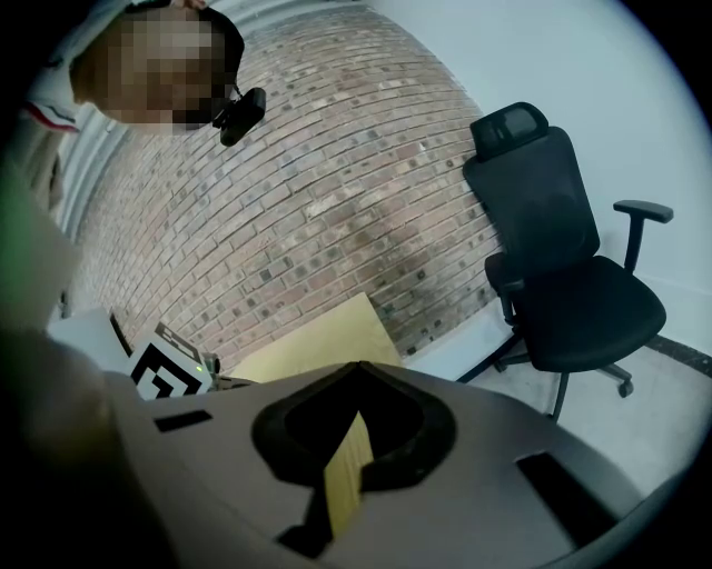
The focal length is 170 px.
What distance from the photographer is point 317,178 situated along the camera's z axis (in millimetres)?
560

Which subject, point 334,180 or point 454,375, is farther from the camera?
point 454,375

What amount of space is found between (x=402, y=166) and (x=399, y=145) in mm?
97

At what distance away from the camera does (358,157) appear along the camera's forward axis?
56.1cm

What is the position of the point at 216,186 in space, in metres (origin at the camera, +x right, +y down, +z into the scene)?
(-0.581, -0.372, 0.511)

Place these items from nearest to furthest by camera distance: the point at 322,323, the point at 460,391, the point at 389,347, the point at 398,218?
the point at 460,391
the point at 389,347
the point at 322,323
the point at 398,218

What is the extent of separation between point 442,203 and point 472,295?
0.44 metres

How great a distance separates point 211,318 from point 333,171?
2.630ft

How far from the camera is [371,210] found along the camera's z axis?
1.969 ft

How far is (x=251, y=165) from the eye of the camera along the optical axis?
1.699ft

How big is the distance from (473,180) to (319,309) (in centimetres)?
83.8

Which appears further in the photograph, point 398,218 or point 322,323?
point 398,218

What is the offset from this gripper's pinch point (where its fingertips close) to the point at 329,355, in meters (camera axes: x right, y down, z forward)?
(-0.053, 0.108, 0.219)

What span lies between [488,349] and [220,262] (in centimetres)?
130.8

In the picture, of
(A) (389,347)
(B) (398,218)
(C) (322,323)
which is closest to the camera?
(A) (389,347)

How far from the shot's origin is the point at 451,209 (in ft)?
2.06

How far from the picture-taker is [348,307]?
555 millimetres

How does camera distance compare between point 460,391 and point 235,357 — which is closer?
point 460,391

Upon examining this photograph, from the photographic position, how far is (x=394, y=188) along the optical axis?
595mm

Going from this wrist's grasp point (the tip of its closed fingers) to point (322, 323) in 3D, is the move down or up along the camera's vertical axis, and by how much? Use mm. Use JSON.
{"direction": "down", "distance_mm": 103}

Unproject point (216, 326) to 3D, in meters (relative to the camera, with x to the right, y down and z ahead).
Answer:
(-0.635, 0.219, 0.601)

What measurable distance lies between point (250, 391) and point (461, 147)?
3.245 ft

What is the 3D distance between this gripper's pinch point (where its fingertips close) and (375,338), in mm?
204

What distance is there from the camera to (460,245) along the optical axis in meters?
0.66

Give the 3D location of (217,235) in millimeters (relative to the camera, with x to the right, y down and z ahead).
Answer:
(-567, -169, 546)

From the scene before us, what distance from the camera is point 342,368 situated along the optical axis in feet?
0.32

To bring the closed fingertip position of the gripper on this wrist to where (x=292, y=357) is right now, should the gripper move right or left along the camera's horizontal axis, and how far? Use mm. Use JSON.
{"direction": "left", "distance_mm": 170}
